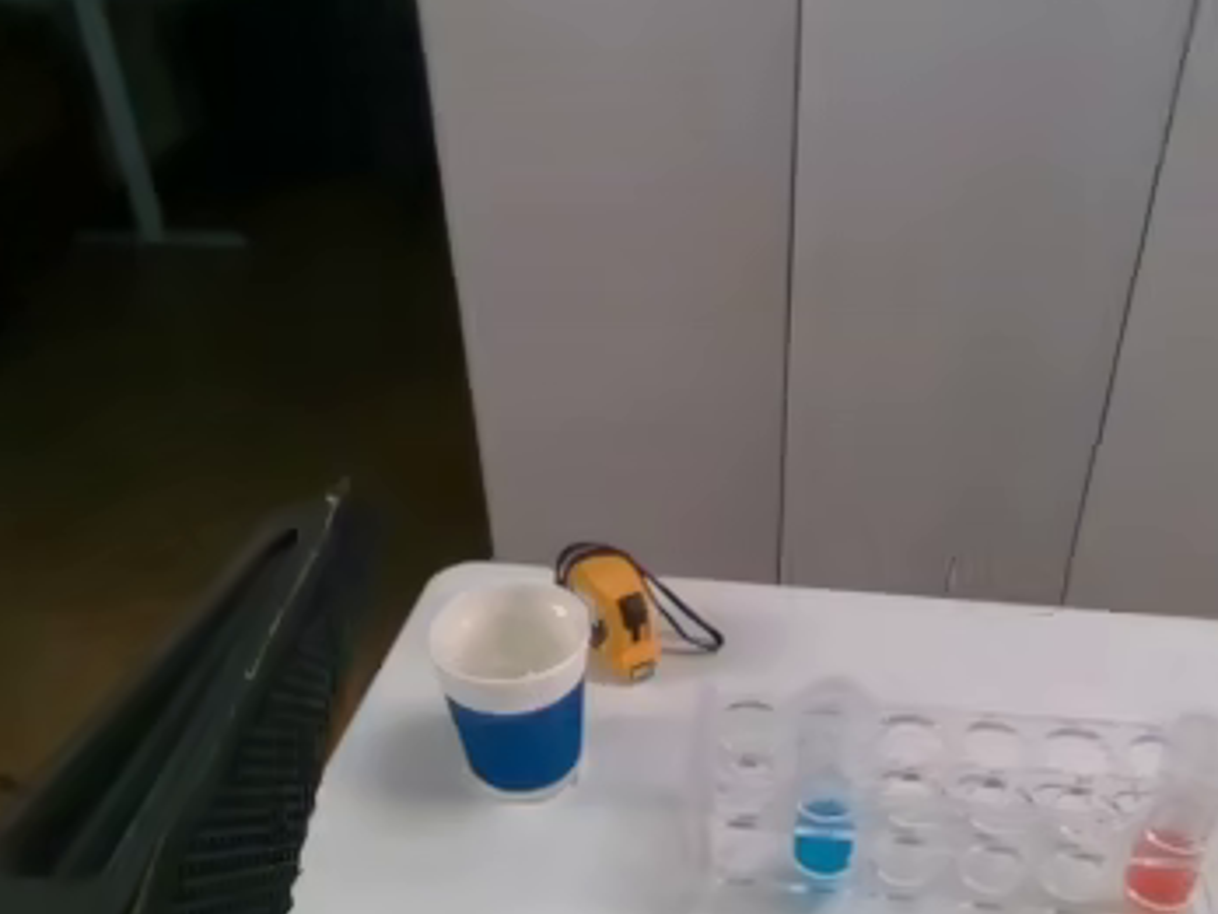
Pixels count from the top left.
Q: The blue-and-white paper cup: how wide, in millimetres? Just the number.
A: 64
Q: What is the true length of the blue-and-white paper cup, not its size in pixels, in millimetres? Just the number.
A: 103
